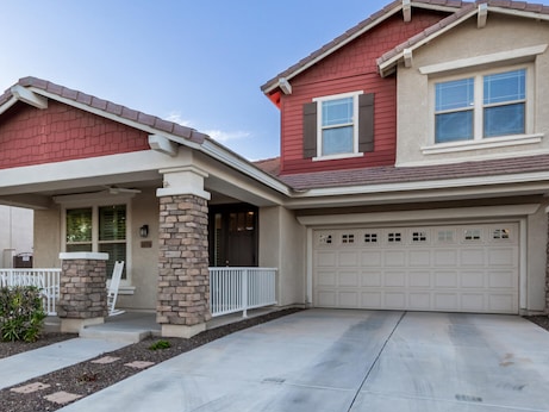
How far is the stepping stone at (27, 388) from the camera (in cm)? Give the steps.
Edges: (13, 392), (48, 384)
Real span ≈ 36.4 cm
Span in pixels = sqrt((48 - 13)^2 + (392 - 384)^2) = 36 px
Focal length ≈ 430 px
Depth = focal length * real span / span in pixels = 430 * 36.4 / 36 = 434.8 cm
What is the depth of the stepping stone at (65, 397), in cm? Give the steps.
Edges: (43, 396), (82, 396)
Real span ≈ 35.7 cm
Span in pixels = 82 - 43 = 39 px
Depth = focal length * real span / span in pixels = 430 * 35.7 / 39 = 393.6 cm
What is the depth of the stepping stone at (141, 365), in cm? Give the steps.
Edges: (124, 364), (153, 364)
Real span ≈ 34.8 cm
Span in pixels = 153 - 124 = 29 px
Depth = focal length * real span / span in pixels = 430 * 34.8 / 29 = 516.0 cm
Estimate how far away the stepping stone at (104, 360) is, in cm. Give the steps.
Edges: (91, 362), (120, 358)
Real span ≈ 35.0 cm
Span in pixels = sqrt((120 - 91)^2 + (362 - 358)^2) = 29 px
Depth = focal length * real span / span in pixels = 430 * 35.0 / 29 = 519.0 cm
